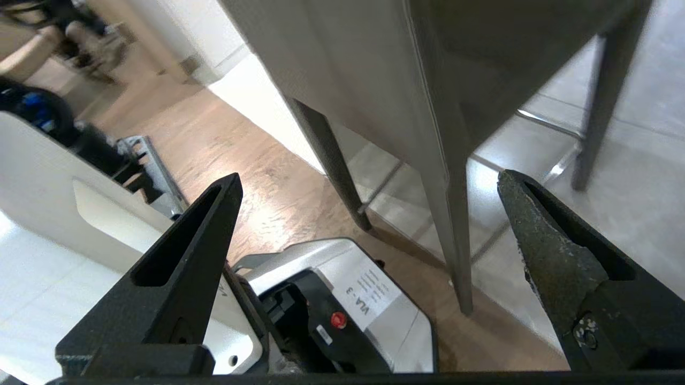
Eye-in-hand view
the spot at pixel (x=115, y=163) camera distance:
55.4 cm
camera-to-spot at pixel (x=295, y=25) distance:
33.4 cm
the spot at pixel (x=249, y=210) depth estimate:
119.6 cm
